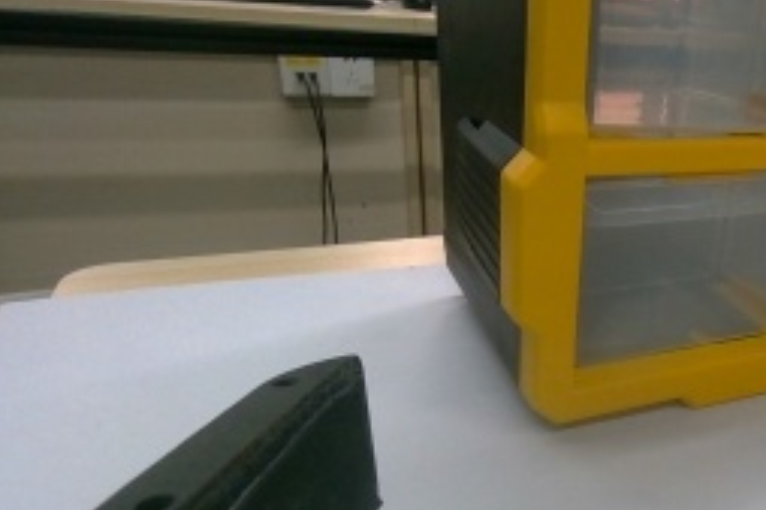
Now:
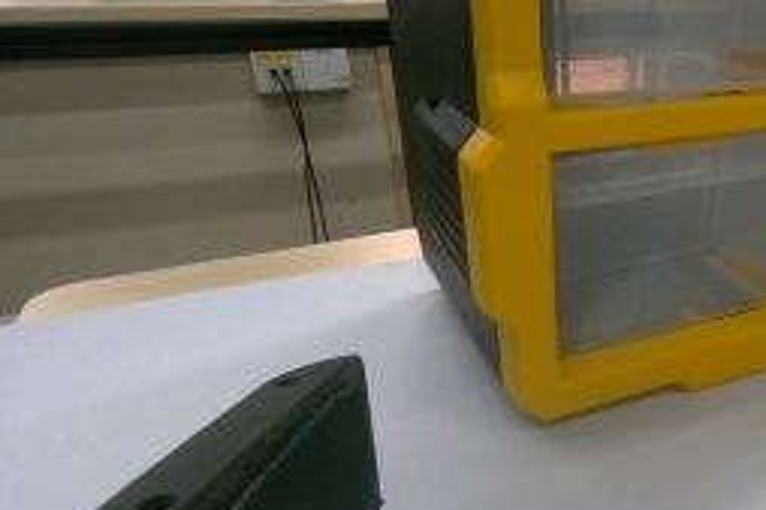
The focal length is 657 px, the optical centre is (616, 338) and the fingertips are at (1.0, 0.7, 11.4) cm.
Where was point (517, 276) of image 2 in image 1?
[545, 286]
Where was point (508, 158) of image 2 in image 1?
[548, 178]
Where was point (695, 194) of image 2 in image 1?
[709, 225]
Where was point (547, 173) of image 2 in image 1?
[581, 195]
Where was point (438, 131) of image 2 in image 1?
[481, 148]
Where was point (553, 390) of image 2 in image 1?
[567, 396]
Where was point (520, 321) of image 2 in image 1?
[543, 328]
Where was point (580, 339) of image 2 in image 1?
[594, 351]
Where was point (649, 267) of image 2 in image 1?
[662, 288]
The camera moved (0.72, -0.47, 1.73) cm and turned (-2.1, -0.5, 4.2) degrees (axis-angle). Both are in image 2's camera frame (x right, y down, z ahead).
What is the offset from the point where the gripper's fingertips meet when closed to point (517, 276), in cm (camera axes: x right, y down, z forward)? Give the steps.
Same point in image 1: (545, 286)
Lens distortion: small
Corrected for the turn = (545, 286) rotated by (2.1, 0.5, -4.2) degrees = (546, 267)
Shift in x = 546 − 517 = 29 px
Pixels from centre = 546 − 616 = -70 px
Depth = (focal length × move right − pixels from centre × move ahead) ÷ shift = (657 × 0.72 − (-70) × 1.73) ÷ 29 = (473.04 − (-121.1)) ÷ 29 = 594.14 ÷ 29 = 20.5 cm
Right of the camera = (x − centre x) × depth ÷ focal length = (517 − 616) × 20.5 ÷ 657 = -3.1 cm
Down from the camera = (y − centre y) × depth ÷ focal length = (276 − 338) × 20.5 ÷ 657 = -1.9 cm
From the fingertips = (right, down, depth) − fingertips = (-3.1, -1.9, 20.5) − (1.0, 0.7, 11.4) = (-4.1, -2.6, 9.1) cm
Would the fingertips close on that exact spot? no
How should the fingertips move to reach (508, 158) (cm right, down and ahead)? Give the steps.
Same point in image 1: (548, 178)
Lens distortion: small
Corrected for the turn = (548, 178) rotated by (2.1, 0.5, -4.2) degrees = (541, 158)
Shift in x = 541 − 508 = 33 px
Pixels from centre = 541 − 616 = -75 px
Depth = (focal length × move right − pixels from centre × move ahead) ÷ shift = (657 × 0.72 − (-75) × 1.73) ÷ 33 = (473.04 − (-129.75)) ÷ 33 = 602.79 ÷ 33 = 18.3 cm
Right of the camera = (x − centre x) × depth ÷ focal length = (508 − 616) × 18.3 ÷ 657 = -3.0 cm
Down from the camera = (y − centre y) × depth ÷ focal length = (158 − 338) × 18.3 ÷ 657 = -5.0 cm
From the fingertips = (right, down, depth) − fingertips = (-3.0, -5.0, 18.3) − (1.0, 0.7, 11.4) = (-4.0, -5.7, 6.9) cm
Would the fingertips close on that exact spot? no
